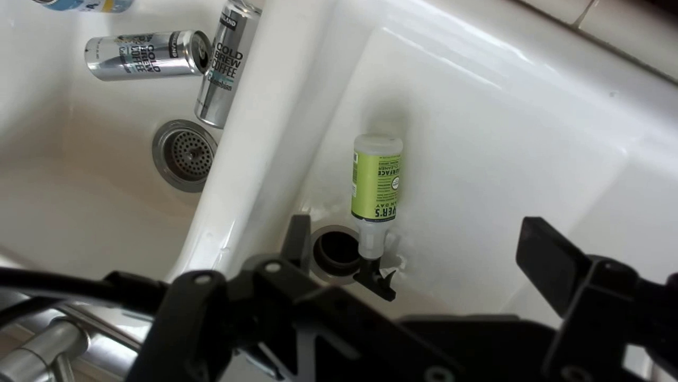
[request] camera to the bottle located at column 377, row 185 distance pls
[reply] 0.530 m
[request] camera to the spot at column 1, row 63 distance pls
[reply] 0.466 m
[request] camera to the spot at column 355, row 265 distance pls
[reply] 0.675 m
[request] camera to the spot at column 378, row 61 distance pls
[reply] 0.527 m
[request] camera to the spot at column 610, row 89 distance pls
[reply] 0.281 m
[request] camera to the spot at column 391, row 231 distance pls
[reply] 0.627 m
